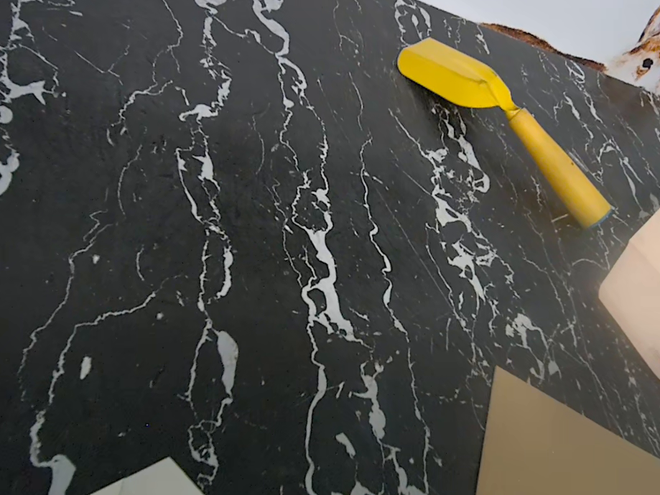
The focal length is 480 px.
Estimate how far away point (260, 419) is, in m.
0.203
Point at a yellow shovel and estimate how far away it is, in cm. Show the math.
Location: (433, 64)
Edges: (414, 44), (611, 209)
Apparent span = √((611 − 414)² + (209 − 44)²) = 257 px
Physical span ≈ 19.4 cm
Depth = focal length × physical span / apparent span = 480 × 19.4 / 257 = 36.2 cm
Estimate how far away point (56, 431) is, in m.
0.171
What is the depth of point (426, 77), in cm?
37.4
